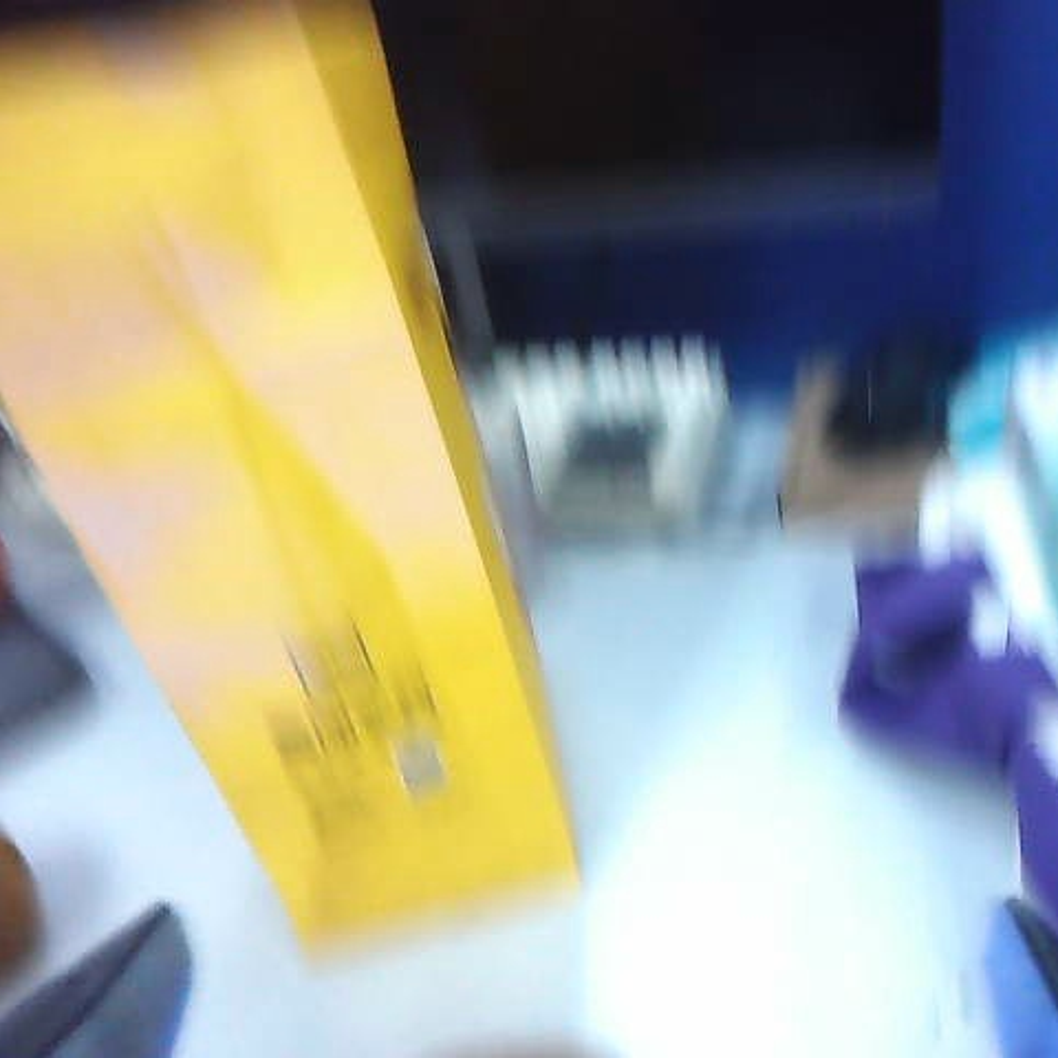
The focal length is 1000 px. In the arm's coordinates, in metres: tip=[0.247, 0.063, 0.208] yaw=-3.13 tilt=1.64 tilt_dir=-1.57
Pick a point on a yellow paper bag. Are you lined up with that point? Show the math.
Yellow paper bag: at (274, 488)
Going straight down, the gripper lands: below the image
Offset right in the image ≈ -0.101 m
Offset up in the image ≈ 0.161 m
Image right, in the arm's axes = (cos(yaw), sin(yaw)) = (cos(-3.13), sin(-3.13)) = (-1.000, -0.012)
Image up, in the arm's axes = (-sin(yaw), cos(yaw)) = (0.012, -1.000)
Move = offset right × image right + offset up × image up = -0.101 × (-1.000, -0.012) + 0.161 × (0.012, -1.000) = (0.103, -0.160) m
Goal = tip + move = (0.247, 0.063) + (0.103, -0.160) = (0.350, -0.097) m
Distance to move = √(0.103² + (-0.160)²) = 0.190 m
Lined up (within 0.02 m)? 0.190 ≥ 0.02, so no
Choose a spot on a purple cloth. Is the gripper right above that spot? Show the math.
Purple cloth: at (999, 730)
Going straight down, the gripper lands: below the image
Offset right in the image ≈ 0.090 m
Offset up in the image ≈ 0.193 m
Image right, in the arm's axes = (cos(yaw), sin(yaw)) = (cos(-3.13), sin(-3.13)) = (-1.000, -0.012)
Image up, in the arm's axes = (-sin(yaw), cos(yaw)) = (0.012, -1.000)
Move = offset right × image right + offset up × image up = 0.090 × (-1.000, -0.012) + 0.193 × (0.012, -1.000) = (-0.088, -0.194) m
Goal = tip + move = (0.247, 0.063) + (-0.088, -0.194) = (0.159, -0.131) m
Distance to move = √((-0.088)² + (-0.194)²) = 0.213 m
Lined up (within 0.02 m)? 0.213 ≥ 0.02, so no
